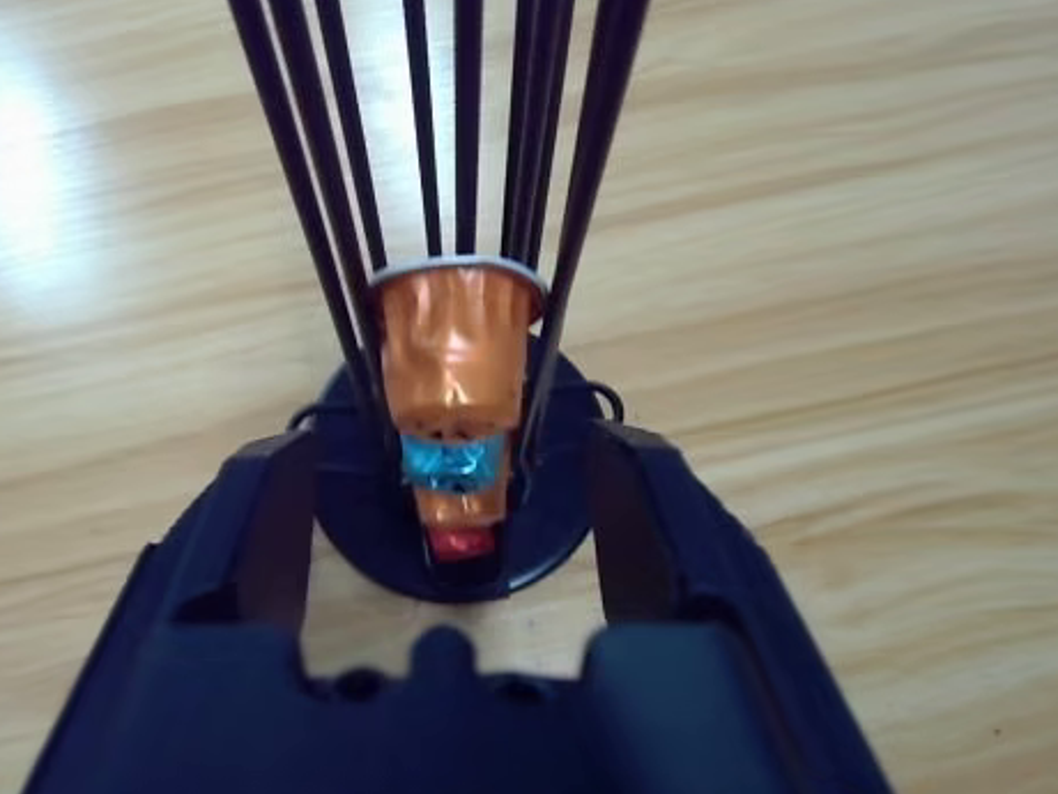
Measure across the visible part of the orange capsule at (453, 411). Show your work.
True size: about 2.3 cm
Edge pixels: (389, 411), (520, 411)
Size in pixels = 520 - 389 = 131 px
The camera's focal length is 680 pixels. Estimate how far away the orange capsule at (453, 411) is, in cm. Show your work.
Depth = focal length * true size / size in pixels = 680 * 2.3 / 131 = 11.9 cm
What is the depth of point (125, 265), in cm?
28.5
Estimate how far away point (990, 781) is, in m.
0.210
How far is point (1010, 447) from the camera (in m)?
0.248
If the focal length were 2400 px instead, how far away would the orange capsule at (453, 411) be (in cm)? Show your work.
Depth = focal length * true size / size in pixels = 2400 * 2.3 / 131 = 42.1 cm
